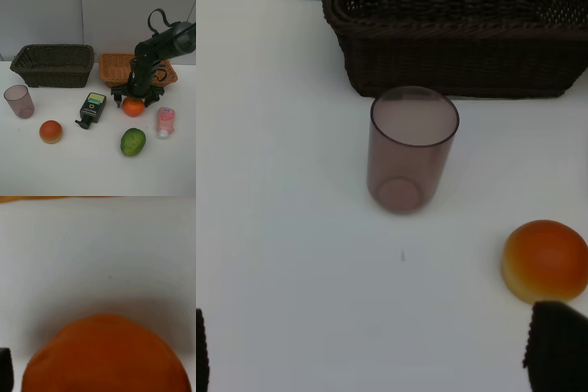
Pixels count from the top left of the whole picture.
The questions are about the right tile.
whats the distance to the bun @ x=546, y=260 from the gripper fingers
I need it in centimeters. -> 25.3 centimeters.
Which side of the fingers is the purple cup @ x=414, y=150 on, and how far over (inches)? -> Something like 2.0 inches to the right.
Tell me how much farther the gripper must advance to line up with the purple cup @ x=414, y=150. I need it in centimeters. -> Around 21.3 centimeters forward.
